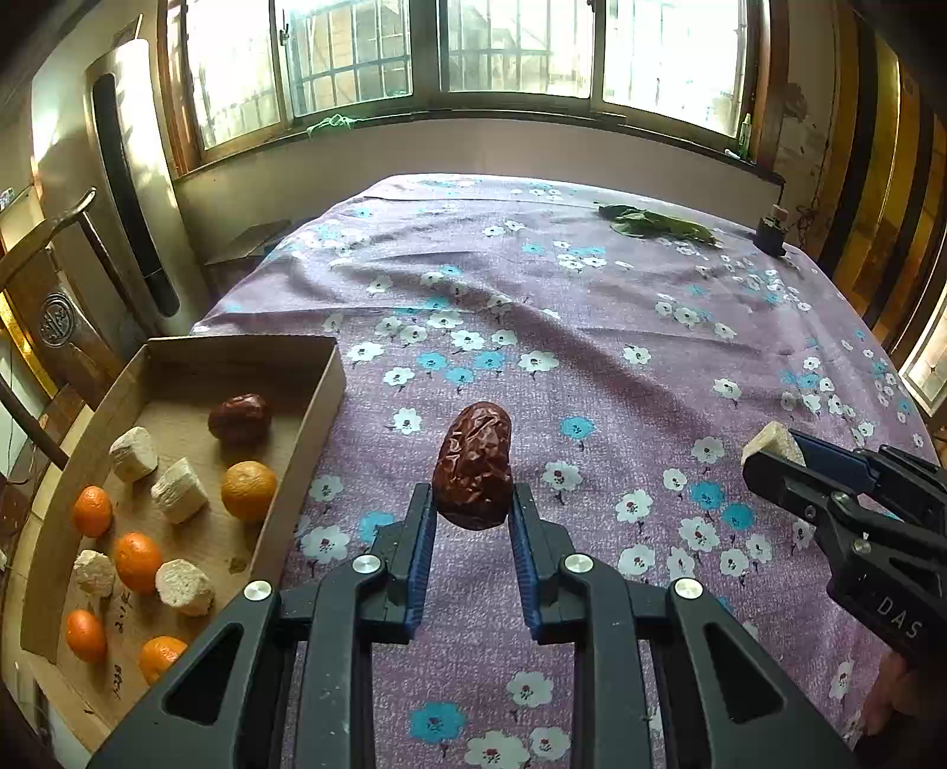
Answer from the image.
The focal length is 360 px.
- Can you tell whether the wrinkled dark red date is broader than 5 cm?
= No
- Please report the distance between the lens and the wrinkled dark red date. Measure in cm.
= 10.9
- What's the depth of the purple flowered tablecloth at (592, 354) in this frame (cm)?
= 25.0
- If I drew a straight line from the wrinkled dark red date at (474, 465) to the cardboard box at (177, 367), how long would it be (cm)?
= 28.6
